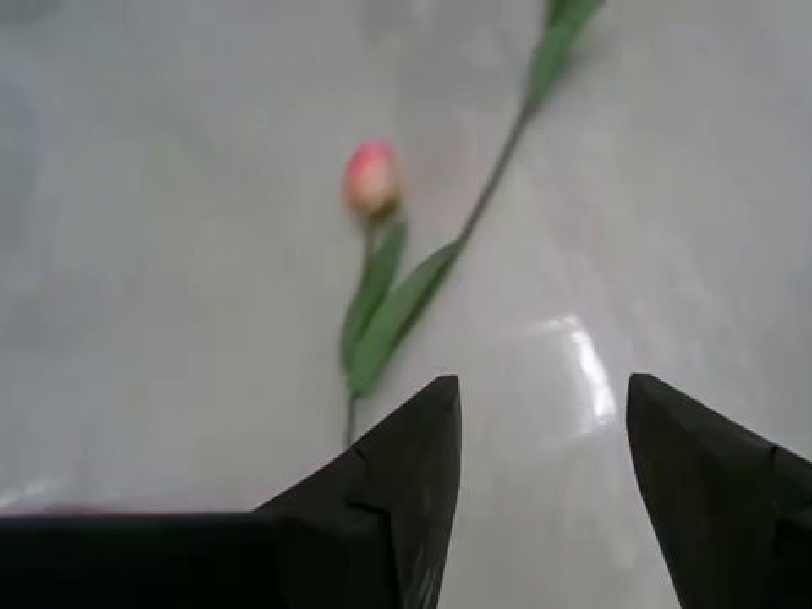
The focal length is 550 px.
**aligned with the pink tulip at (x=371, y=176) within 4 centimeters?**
no

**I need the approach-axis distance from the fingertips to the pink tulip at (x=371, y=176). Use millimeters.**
220 millimeters along the approach axis.

